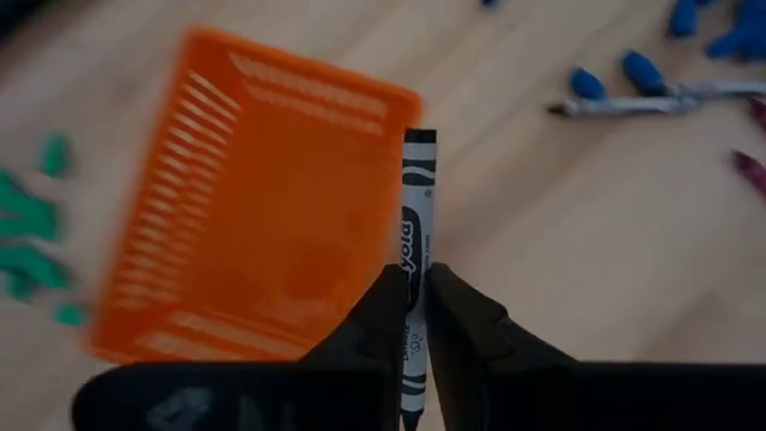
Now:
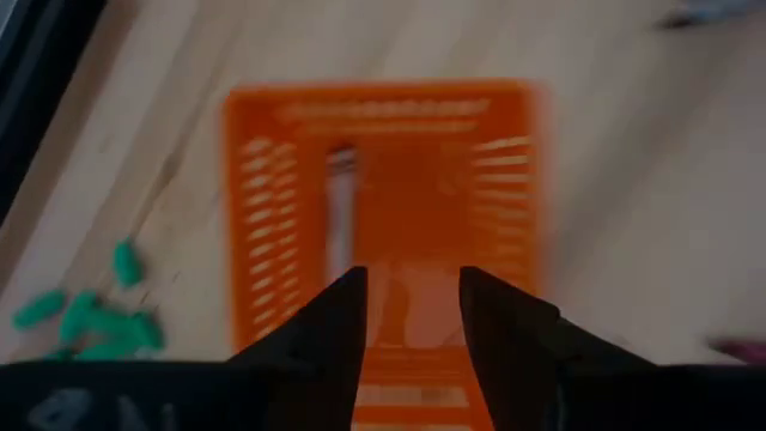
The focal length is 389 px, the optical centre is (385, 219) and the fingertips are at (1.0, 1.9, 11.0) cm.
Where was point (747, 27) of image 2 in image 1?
[620, 125]
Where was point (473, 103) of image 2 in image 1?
[381, 102]
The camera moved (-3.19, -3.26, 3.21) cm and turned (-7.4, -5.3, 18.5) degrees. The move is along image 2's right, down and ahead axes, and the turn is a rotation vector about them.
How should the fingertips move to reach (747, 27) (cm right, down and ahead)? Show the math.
In image 1: (620, 125)
Lens distortion: small
With the camera's turn undone = (620, 125) rotated by (7.4, 5.3, -18.5) degrees = (630, -23)
Shift in x = 630 - 747 = -117 px
Pixels from centre = 630 - 385 = 245 px
Depth = (focal length × move right - pixels from centre × move ahead) / shift = (389 × (-3.19) - 245 × 3.21) / (-117) = (-1240.91 - 786.45) / (-117) = -2027.36 / (-117) = 17.3 cm
Right of the camera ≈ 16.2 cm
Down from the camera ≈ -8.7 cm
From the fingertips = (right, down, depth) - fingertips = (16.2, -8.7, 17.3) - (1.0, 1.9, 11.0) = (15.2, -10.6, 6.3) cm
Would closing now pinch that exact spot? no
